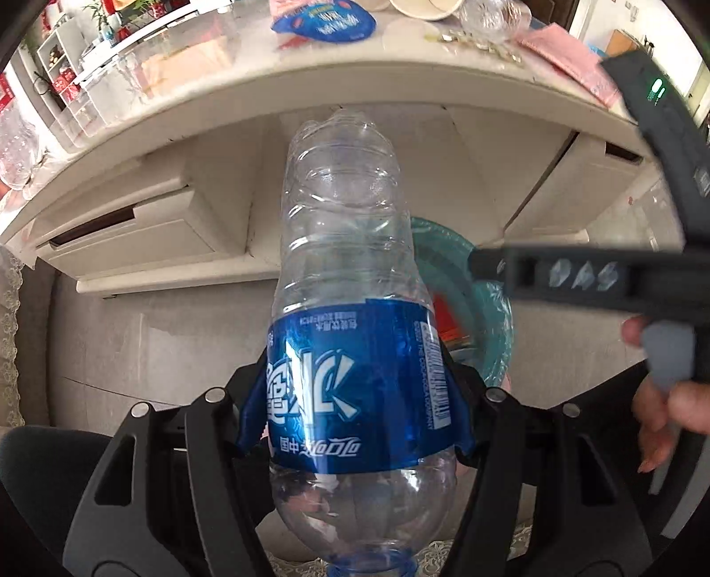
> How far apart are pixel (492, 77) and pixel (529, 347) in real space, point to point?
54.6 cm
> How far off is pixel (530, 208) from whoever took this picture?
39.8 cm
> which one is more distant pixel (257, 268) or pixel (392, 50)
pixel (257, 268)
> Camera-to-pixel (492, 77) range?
15.7 cm
